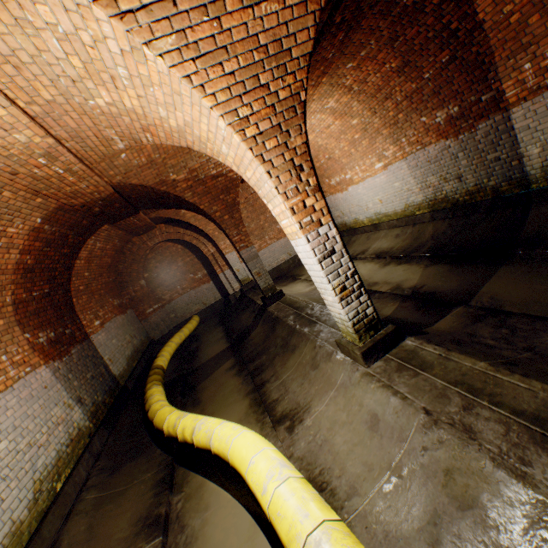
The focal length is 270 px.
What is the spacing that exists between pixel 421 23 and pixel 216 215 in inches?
226

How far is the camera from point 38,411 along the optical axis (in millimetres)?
4461

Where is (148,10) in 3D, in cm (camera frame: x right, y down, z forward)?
(-90, -189, 196)

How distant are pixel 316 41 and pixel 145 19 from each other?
142 inches

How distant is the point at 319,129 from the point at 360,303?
282 inches

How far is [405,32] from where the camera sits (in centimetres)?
499

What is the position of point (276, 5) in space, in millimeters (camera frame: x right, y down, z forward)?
(26, -2308, 2355)

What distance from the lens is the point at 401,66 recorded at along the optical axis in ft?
18.7

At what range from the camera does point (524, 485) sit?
168cm

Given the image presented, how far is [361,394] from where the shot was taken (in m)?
3.19

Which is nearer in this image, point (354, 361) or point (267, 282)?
point (354, 361)

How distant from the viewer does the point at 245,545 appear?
2691mm

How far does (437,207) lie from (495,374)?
6.19 metres

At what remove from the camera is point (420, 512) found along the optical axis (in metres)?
2.05

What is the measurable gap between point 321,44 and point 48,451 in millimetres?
7796

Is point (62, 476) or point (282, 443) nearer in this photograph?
point (282, 443)

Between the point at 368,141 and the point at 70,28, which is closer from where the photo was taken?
the point at 70,28

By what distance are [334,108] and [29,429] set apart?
931cm

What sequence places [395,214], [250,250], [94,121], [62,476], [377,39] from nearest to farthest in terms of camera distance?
[94,121], [62,476], [377,39], [250,250], [395,214]

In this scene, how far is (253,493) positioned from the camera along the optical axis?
2.48 metres

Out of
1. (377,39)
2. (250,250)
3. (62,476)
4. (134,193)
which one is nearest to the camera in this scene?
(62,476)

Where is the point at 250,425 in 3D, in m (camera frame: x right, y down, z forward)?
(-0.37, 2.40, 4.33)

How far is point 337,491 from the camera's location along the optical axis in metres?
2.56
